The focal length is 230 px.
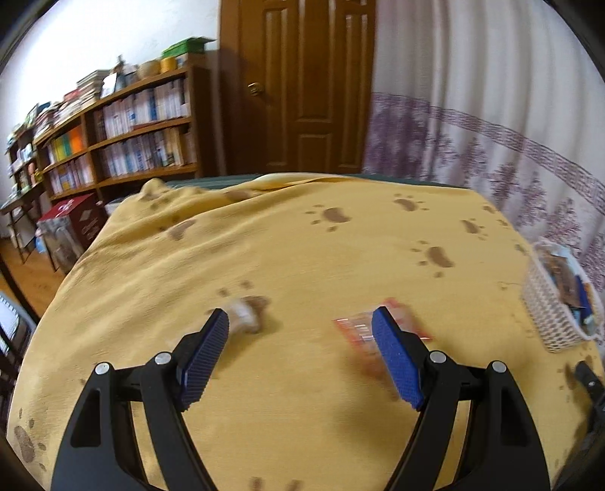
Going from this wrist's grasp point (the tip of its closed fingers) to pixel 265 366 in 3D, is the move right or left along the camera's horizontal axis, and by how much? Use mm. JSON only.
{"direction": "left", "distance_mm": 28}

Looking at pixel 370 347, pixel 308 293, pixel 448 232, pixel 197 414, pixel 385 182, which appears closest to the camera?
pixel 197 414

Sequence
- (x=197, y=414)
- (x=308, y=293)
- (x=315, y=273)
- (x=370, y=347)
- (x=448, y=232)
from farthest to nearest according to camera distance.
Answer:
(x=448, y=232), (x=315, y=273), (x=308, y=293), (x=370, y=347), (x=197, y=414)

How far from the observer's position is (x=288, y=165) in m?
1.28

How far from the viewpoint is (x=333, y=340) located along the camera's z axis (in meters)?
0.19

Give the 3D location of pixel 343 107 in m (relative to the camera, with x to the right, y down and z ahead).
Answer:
(0.229, -0.760, 1.067)

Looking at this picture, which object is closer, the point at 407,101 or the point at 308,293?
the point at 308,293

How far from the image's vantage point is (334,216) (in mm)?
340

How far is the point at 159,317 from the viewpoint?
187 mm

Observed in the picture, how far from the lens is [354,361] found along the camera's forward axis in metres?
0.17

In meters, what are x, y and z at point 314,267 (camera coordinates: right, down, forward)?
(0.015, 0.021, 0.260)

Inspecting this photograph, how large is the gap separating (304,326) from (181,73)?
1.15 meters

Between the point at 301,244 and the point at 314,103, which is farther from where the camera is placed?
the point at 314,103

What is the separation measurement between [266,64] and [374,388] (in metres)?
1.33

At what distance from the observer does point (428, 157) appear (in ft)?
2.53

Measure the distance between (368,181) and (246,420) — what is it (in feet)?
1.47

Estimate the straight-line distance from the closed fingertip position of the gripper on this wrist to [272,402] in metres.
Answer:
0.09

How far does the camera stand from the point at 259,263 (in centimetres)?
25.9

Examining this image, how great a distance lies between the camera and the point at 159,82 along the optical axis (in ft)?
2.51

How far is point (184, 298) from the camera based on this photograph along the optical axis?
210 mm

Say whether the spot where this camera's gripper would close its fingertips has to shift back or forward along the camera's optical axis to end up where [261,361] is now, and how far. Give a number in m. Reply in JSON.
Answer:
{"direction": "forward", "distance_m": 0.043}

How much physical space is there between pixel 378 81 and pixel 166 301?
108.2 cm

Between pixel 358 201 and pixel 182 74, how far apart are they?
1024 mm

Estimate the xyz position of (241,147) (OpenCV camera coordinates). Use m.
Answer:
(-0.339, -0.580, 1.210)

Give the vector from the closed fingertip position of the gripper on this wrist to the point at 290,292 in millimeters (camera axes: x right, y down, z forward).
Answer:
(-10, 9, 101)

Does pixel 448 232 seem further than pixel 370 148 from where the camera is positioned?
No

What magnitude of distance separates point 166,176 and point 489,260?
1.36m
